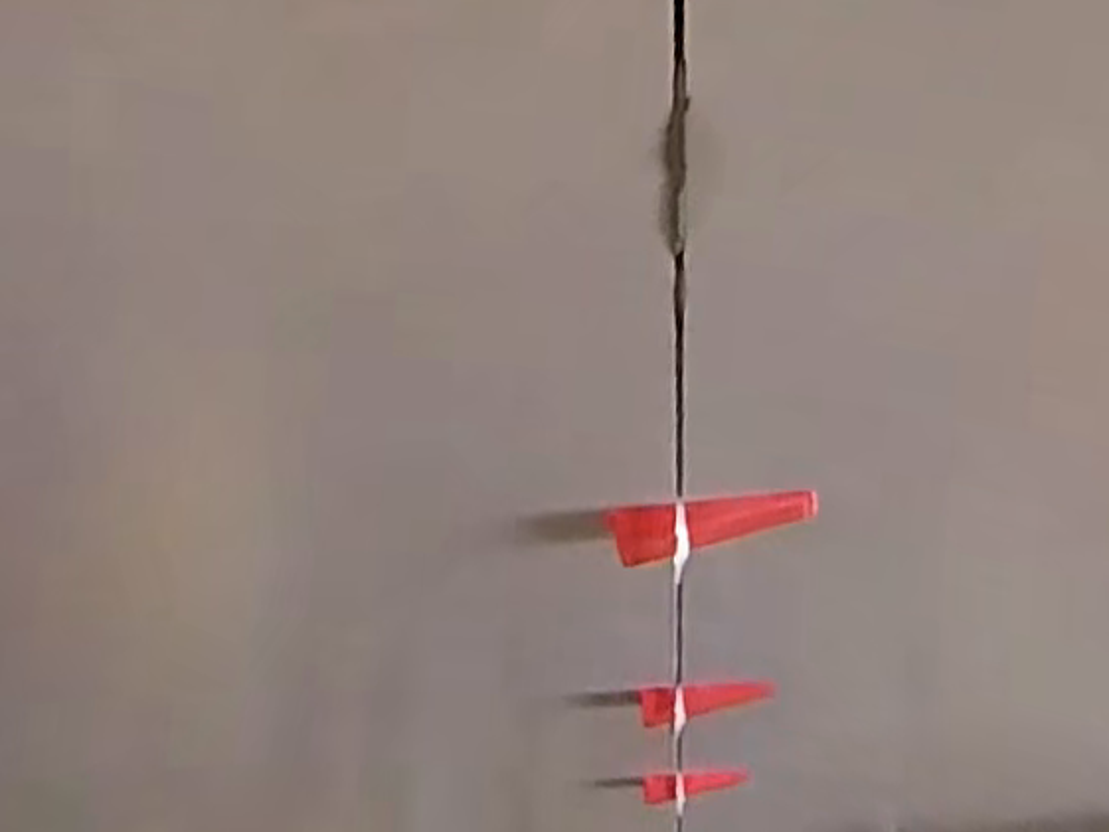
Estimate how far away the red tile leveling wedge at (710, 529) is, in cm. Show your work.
Edges: (608, 533), (817, 513)
Actual size: about 7.5 cm
Apparent size = sqrt((817 - 608)^2 + (533 - 513)^2) = 210 px
Focal length: about 1190 px
Distance = focal length * actual size / apparent size = 1190 * 7.5 / 210 = 42.5 cm
